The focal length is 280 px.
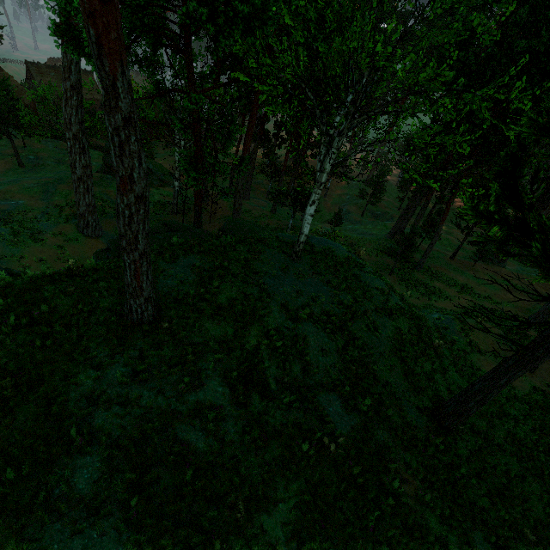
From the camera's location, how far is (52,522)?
216 inches

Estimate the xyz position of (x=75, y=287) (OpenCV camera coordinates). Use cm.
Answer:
(-717, 45, 987)

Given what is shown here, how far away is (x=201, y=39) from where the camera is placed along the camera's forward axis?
1656 centimetres

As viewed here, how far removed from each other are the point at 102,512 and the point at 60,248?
23014 mm

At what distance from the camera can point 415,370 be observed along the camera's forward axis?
1427cm

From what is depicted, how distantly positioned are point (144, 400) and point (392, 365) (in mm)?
11007

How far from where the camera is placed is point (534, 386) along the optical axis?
17.7 meters

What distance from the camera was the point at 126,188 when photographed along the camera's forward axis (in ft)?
21.9

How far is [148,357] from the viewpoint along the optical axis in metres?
8.50

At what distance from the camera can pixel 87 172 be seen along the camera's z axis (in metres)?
22.3

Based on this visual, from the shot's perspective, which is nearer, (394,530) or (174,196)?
(394,530)

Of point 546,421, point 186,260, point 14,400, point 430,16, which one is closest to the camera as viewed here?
point 14,400

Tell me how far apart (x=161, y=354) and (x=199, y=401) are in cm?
197

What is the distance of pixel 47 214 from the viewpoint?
94.3 feet

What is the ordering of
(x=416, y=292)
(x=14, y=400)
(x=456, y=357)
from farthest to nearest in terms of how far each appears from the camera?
(x=416, y=292) > (x=456, y=357) > (x=14, y=400)

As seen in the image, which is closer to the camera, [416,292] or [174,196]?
[416,292]

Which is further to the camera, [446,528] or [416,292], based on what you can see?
[416,292]

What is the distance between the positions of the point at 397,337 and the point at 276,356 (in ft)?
24.9

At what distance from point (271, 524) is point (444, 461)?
8.15 meters

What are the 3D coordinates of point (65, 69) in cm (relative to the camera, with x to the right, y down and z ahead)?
(-1418, -1395, 1864)

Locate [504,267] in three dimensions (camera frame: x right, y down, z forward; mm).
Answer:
(30799, -979, 36844)

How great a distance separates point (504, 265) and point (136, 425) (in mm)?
45833

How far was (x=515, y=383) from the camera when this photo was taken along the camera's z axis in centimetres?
1761
